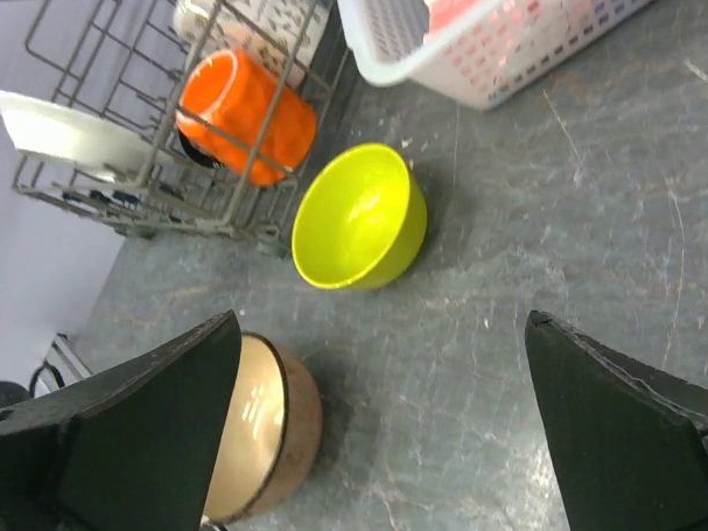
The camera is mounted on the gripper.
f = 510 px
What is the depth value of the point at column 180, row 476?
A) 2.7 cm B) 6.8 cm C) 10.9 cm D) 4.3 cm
C) 10.9 cm
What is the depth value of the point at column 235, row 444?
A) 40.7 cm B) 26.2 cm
A) 40.7 cm
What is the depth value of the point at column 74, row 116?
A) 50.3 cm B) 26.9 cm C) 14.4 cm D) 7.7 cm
A) 50.3 cm
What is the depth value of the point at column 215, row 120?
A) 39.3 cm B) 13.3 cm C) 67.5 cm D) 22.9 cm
A) 39.3 cm
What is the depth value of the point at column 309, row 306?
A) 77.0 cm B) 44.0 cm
B) 44.0 cm
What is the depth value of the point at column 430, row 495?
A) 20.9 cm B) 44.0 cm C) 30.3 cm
C) 30.3 cm
